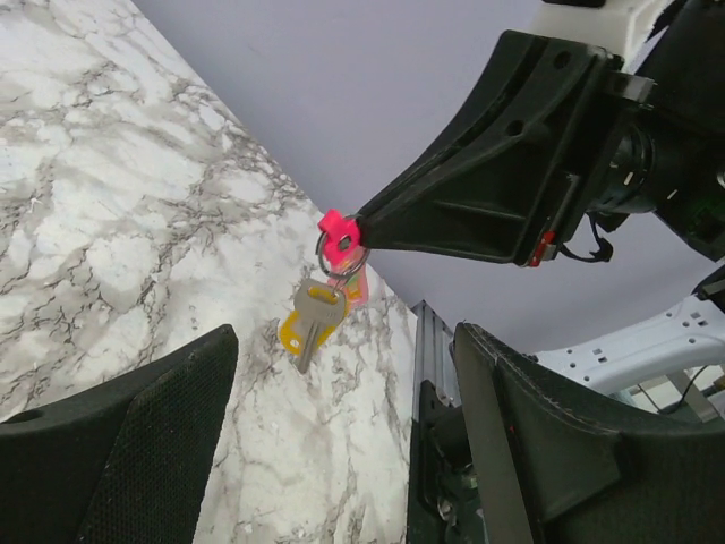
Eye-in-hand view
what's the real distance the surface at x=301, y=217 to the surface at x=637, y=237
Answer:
roughly 0.532 m
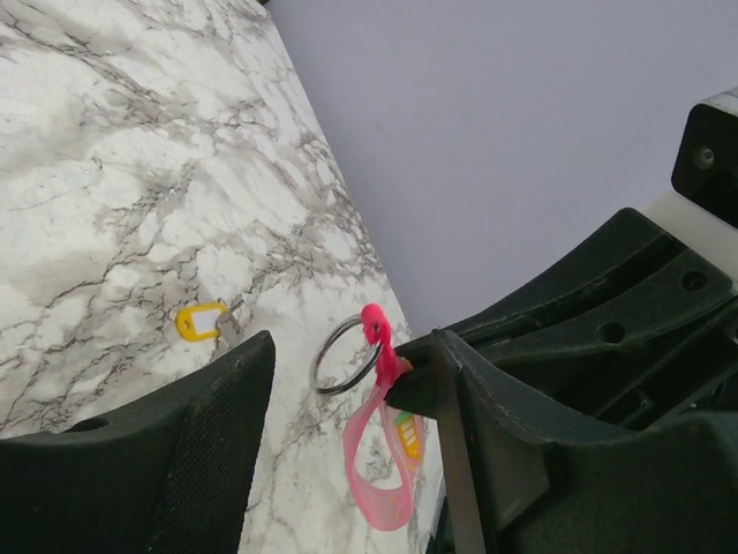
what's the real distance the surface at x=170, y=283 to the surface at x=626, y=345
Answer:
roughly 0.251 m
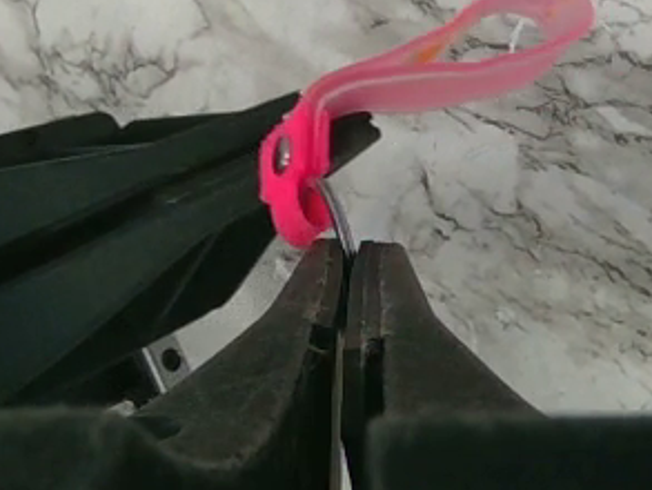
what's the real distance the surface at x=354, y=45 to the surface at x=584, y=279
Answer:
roughly 0.126 m
